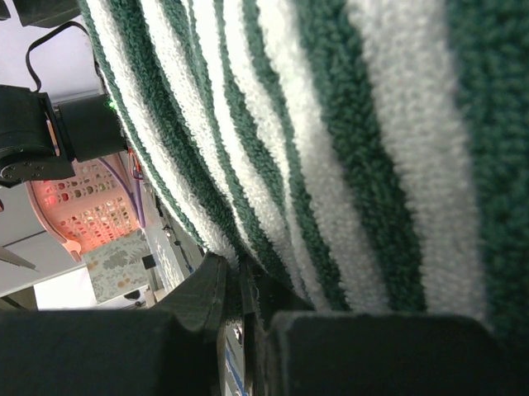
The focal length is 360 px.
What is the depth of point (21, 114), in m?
0.327
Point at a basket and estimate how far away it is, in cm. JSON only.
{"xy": [81, 205], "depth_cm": 70.0}
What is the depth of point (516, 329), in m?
0.047
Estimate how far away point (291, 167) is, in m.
0.068
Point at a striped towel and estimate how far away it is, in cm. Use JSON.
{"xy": [355, 132], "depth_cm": 5.3}
